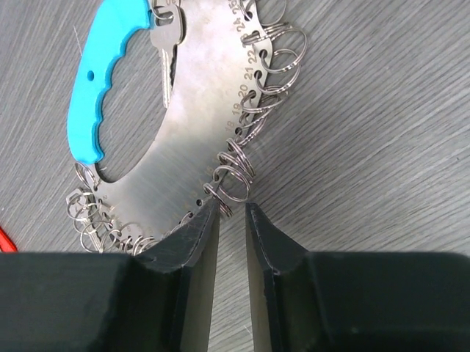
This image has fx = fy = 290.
**Question:** Taking x as the pixel column, increasing rightward, which object would argmin over x return: the silver key @ (x=165, y=36) or the red-capped key @ (x=7, y=246)?
**Answer:** the red-capped key

**Question:** Going from the top of the image toward the bottom, which do you get to later: the silver key @ (x=165, y=36) or the red-capped key @ (x=7, y=246)?
**Answer:** the red-capped key

**Question:** When the red-capped key @ (x=7, y=246) and the silver key @ (x=165, y=36) are slid together sideways, which edge of the red-capped key @ (x=7, y=246) makes contact, left or right?
**Answer:** right

**Question:** If the image centre were the origin and the x-axis pointed left, would the light-blue grip @ (x=120, y=18)'s x value be negative or positive?
**Answer:** positive

